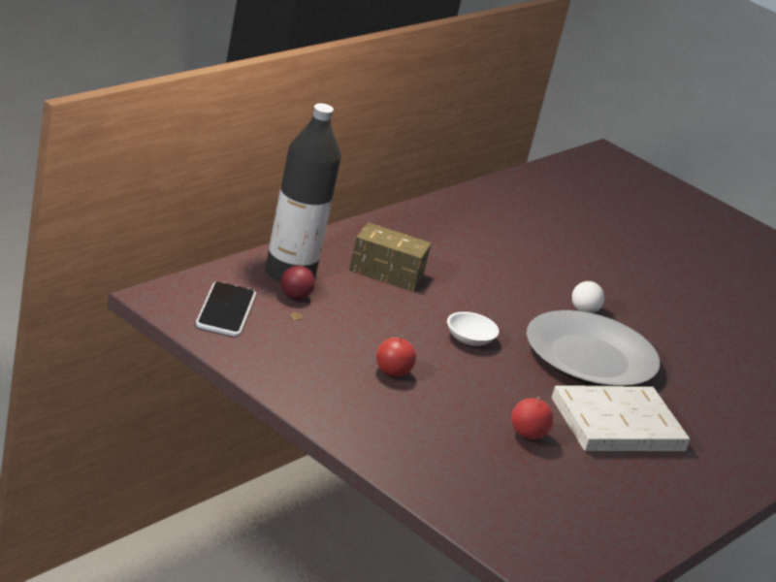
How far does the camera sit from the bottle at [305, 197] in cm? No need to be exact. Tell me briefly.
Maybe 283 centimeters.
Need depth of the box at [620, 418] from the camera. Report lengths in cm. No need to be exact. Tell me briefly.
Maybe 271 centimeters.
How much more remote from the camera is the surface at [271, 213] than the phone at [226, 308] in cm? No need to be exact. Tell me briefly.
Roughly 51 centimeters farther from the camera.
